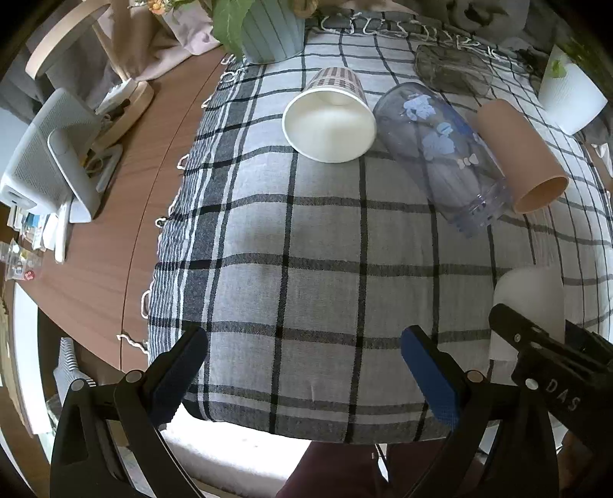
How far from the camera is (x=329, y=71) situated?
0.533ft

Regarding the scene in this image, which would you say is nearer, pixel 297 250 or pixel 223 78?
pixel 297 250

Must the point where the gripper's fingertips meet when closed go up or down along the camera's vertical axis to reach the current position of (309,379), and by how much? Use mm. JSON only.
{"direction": "down", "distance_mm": 53}

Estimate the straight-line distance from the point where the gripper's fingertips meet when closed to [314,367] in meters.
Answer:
0.052

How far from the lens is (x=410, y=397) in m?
0.141

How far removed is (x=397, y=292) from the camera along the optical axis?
0.163 m

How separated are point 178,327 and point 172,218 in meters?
0.108

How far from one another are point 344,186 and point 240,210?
0.092m

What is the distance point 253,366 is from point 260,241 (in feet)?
0.326

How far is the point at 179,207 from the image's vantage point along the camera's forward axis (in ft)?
0.698

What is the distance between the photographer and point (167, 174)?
23.3cm

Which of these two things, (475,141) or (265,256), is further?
(265,256)

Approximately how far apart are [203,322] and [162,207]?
0.453 ft

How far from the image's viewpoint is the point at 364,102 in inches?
5.52

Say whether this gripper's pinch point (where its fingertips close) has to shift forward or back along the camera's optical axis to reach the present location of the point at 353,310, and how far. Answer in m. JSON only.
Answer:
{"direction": "forward", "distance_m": 0.034}

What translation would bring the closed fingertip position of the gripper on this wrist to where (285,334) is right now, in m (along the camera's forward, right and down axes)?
(0.037, -0.014, 0.020)

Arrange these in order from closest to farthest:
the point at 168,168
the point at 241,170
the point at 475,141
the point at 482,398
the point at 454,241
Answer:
the point at 482,398 < the point at 475,141 < the point at 454,241 < the point at 241,170 < the point at 168,168

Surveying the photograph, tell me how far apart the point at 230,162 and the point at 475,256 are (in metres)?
0.243

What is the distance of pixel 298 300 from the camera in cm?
17.2

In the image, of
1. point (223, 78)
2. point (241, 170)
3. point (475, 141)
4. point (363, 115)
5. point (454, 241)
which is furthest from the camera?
point (223, 78)

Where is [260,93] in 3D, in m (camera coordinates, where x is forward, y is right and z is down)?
(0.241, -0.055, -0.211)

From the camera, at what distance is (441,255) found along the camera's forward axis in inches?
6.46

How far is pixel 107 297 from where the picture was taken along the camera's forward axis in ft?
0.682

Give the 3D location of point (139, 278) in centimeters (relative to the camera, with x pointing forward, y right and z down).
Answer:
(20.4, -17.4, 1.9)

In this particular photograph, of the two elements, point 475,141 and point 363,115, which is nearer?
point 475,141

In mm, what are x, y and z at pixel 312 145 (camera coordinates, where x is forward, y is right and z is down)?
(178, 7, -94)

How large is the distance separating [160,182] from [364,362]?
28.0cm
